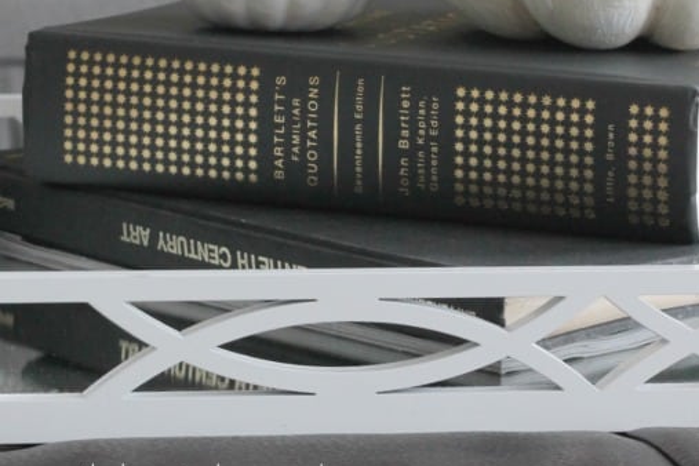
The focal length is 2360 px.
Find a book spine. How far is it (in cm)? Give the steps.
Location: (361, 135)
Endpoints: (25, 102), (692, 168)
Size in pixels = √((692 − 25)² + (168 − 102)²) = 670 px
Actual size ≈ 23.7 cm
Depth = focal length × actual size ÷ size in pixels = 2360 × 23.7 ÷ 670 = 83.5 cm
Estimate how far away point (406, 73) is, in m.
0.829
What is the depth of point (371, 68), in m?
0.834
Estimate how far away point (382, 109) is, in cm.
83.2
